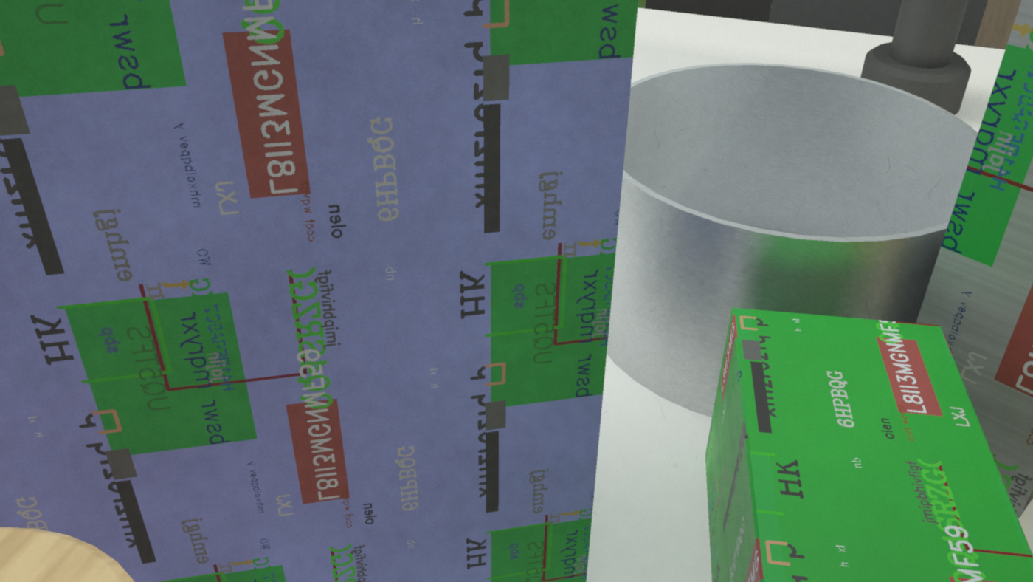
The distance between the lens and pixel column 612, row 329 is 42 cm.
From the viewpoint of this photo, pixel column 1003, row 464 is 35 cm away.
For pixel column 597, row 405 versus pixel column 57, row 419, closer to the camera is pixel column 57, row 419.
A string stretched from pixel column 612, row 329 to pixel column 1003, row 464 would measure 16 cm.
